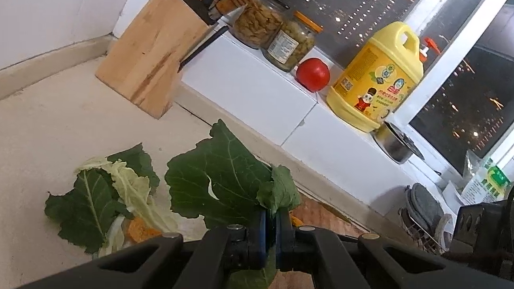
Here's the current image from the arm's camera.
Thinking about their actual sizes, which is smaller, the yellow bottle at pixel 386,70 or the tomato at pixel 313,74? Answer: tomato
Does the large dark green leaf at pixel 221,167 appear to the left or to the right of the wooden knife block at pixel 140,67 in the frame? Answer: right
To be horizontally centred in the wrist-camera photo, does the yellow bottle at pixel 386,70 need to move right or left? Answer: left
